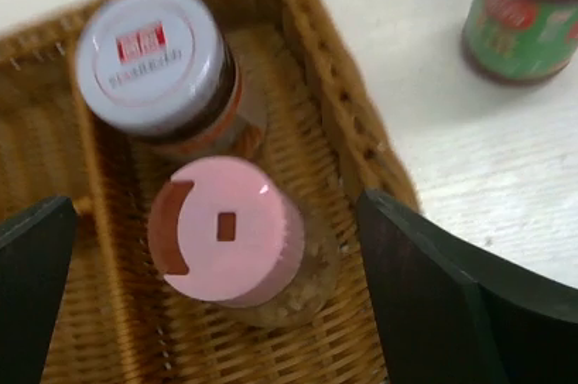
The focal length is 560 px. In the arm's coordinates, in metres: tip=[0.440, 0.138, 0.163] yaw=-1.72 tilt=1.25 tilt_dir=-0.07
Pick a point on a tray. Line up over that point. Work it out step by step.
Tray: pixel (153, 381)
Spot straight below the gripper: (238, 225)
Offset right in the picture ≈ -0.056 m
Offset up in the picture ≈ -0.049 m
Picture right, in the arm's axes = (cos(yaw), sin(yaw)) = (cos(-1.72), sin(-1.72)) = (-0.149, -0.989)
Picture up, in the arm's axes = (-sin(yaw), cos(yaw)) = (0.989, -0.149)
Move = offset right * picture right + offset up * picture up = -0.056 * (-0.149, -0.989) + (-0.049) * (0.989, -0.149) = (-0.040, 0.063) m
Target = tip + move = (0.440, 0.138) + (-0.040, 0.063) = (0.400, 0.201) m
Length of the move = sqrt((-0.040)^2 + 0.063^2) = 0.075 m
Lined up before the move (within 0.02 m)? 0.075 >= 0.02, so no
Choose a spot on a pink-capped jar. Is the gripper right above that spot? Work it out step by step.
Pink-capped jar: pixel (232, 242)
Spot straight below the gripper: (238, 225)
Offset right in the picture ≈ -0.002 m
Offset up in the picture ≈ -0.004 m
Picture right, in the arm's axes = (cos(yaw), sin(yaw)) = (cos(-1.72), sin(-1.72)) = (-0.149, -0.989)
Picture up, in the arm's axes = (-sin(yaw), cos(yaw)) = (0.989, -0.149)
Move = offset right * picture right + offset up * picture up = -0.002 * (-0.149, -0.989) + (-0.004) * (0.989, -0.149) = (-0.004, 0.003) m
Target = tip + move = (0.440, 0.138) + (-0.004, 0.003) = (0.436, 0.141) m
Length of the move = sqrt((-0.004)^2 + 0.003^2) = 0.005 m
Lined up (within 0.02 m)? 0.005 < 0.02, so yes
